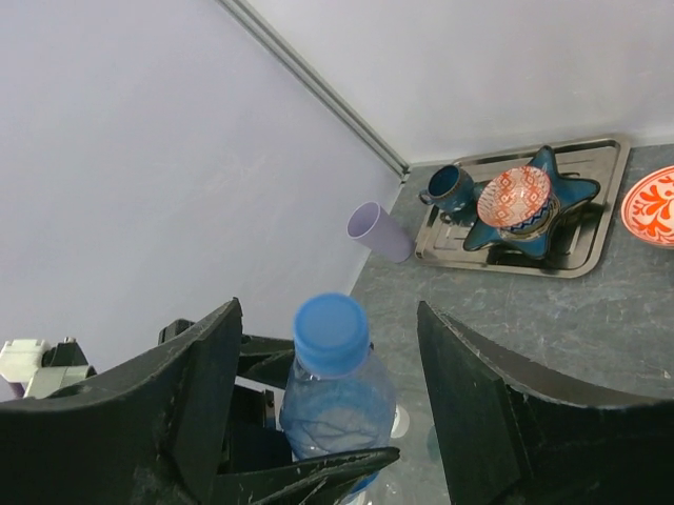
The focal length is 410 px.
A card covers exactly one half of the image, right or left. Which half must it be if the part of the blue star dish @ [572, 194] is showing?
Left
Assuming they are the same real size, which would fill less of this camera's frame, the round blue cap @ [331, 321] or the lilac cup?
The lilac cup
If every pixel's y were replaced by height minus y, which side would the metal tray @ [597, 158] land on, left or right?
Right
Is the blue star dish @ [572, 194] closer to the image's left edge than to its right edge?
No
